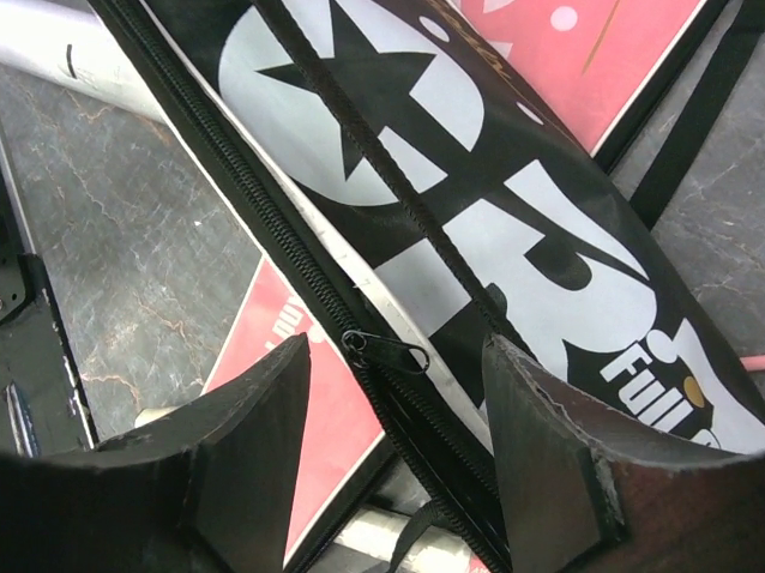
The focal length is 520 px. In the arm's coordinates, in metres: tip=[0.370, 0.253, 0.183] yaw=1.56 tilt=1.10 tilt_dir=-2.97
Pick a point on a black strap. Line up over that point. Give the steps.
Black strap: at (734, 52)
Where the gripper would land: (404, 346)
Offset right in the image ≈ 0.140 m
Offset up in the image ≈ 0.169 m
Image right, in the arm's axes = (cos(yaw), sin(yaw)) = (cos(1.56), sin(1.56)) = (0.011, 1.000)
Image up, in the arm's axes = (-sin(yaw), cos(yaw)) = (-1.000, 0.011)
Move = offset right · image right + offset up · image up = 0.140 · (0.011, 1.000) + 0.169 · (-1.000, 0.011) = (-0.167, 0.142) m
Goal = tip + move = (0.370, 0.253) + (-0.167, 0.142) = (0.203, 0.395) m
Distance to move = √((-0.167)² + 0.142²) = 0.219 m
Already lined up (within 0.02 m)? 0.219 ≥ 0.02, so no
